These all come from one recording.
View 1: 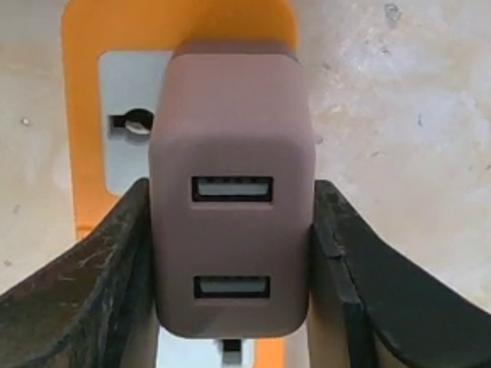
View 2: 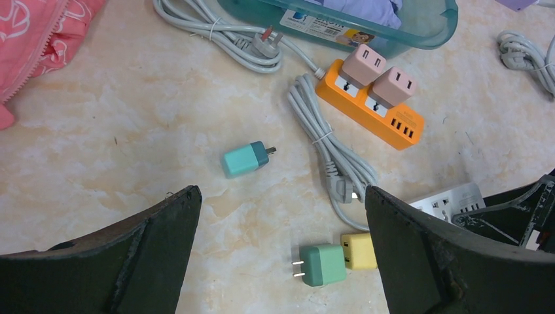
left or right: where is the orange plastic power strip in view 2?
right
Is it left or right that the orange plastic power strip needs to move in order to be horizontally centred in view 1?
right
